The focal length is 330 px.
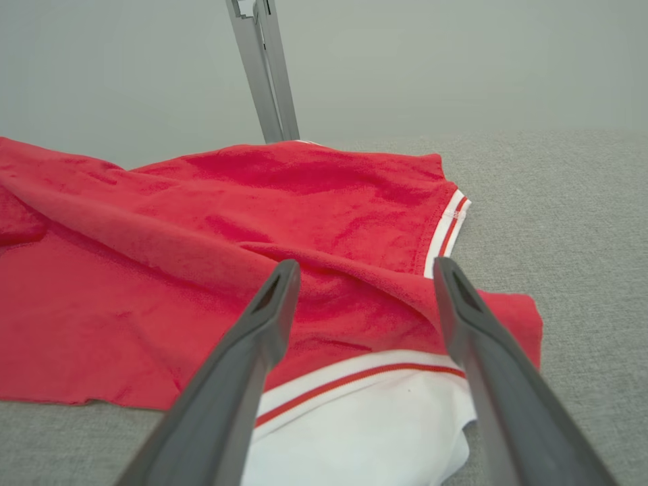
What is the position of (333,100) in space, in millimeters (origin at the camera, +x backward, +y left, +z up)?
(-642, -19, 275)

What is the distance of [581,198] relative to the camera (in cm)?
25.5

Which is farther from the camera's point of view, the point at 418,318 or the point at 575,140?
the point at 575,140

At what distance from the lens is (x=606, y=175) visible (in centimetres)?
27.7

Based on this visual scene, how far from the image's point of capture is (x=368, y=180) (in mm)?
254

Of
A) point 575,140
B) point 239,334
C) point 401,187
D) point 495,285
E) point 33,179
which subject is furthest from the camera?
point 575,140

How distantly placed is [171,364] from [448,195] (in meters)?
0.208

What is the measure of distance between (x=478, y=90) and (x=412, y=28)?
0.169 m

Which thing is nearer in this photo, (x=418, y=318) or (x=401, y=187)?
(x=418, y=318)

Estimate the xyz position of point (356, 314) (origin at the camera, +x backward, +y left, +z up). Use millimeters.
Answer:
(-174, -17, -38)

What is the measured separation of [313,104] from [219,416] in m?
0.661

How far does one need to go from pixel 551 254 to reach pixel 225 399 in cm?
22.9

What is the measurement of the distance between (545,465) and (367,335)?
0.117 metres

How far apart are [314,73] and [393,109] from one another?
165 mm

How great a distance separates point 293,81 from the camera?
0.626 meters

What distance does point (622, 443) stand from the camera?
0.134 m

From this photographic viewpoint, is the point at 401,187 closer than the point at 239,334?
No

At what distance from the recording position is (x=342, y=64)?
0.598m

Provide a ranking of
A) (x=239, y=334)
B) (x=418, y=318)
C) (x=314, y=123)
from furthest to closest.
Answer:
(x=314, y=123)
(x=418, y=318)
(x=239, y=334)

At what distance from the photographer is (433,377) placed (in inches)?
6.03

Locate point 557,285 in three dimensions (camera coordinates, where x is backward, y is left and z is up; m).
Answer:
(-0.195, -0.146, -0.027)

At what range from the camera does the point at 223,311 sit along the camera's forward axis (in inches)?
8.21

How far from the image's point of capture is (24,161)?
0.291 meters
